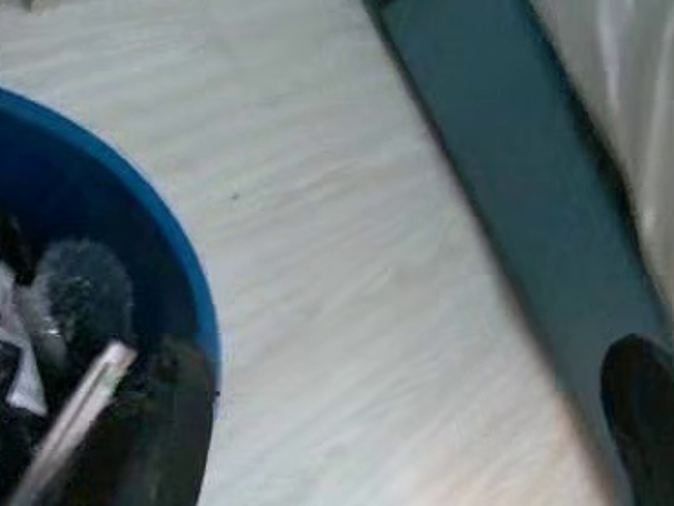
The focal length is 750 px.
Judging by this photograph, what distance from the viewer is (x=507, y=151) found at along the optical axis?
91.9cm

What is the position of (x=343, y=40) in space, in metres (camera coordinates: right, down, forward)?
(0.008, -0.264, 0.956)

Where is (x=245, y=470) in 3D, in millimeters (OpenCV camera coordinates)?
(-88, 211, 709)

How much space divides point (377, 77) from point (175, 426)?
0.927m

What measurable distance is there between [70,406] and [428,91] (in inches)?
25.24

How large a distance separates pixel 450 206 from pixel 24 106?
0.659 meters

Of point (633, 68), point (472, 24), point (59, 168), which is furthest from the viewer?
point (472, 24)

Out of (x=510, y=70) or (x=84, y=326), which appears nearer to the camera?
(x=84, y=326)

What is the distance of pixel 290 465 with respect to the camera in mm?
737

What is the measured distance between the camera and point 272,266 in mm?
798

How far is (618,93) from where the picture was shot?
77.8 centimetres

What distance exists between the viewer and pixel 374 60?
0.979m

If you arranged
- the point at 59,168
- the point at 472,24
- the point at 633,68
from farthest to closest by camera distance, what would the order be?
the point at 472,24 > the point at 633,68 > the point at 59,168

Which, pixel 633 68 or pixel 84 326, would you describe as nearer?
pixel 84 326

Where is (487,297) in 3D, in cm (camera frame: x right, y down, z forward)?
(19.6, 5.9, 97.6)

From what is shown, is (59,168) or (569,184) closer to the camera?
(59,168)

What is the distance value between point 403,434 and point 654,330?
0.320 meters

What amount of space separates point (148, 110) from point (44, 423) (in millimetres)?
386

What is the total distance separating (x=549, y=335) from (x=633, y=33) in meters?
0.403

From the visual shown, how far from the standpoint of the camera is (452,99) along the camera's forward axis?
3.087ft

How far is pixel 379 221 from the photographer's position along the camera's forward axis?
0.901 metres

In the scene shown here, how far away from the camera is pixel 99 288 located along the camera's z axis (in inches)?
18.82

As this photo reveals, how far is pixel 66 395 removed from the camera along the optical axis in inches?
19.50
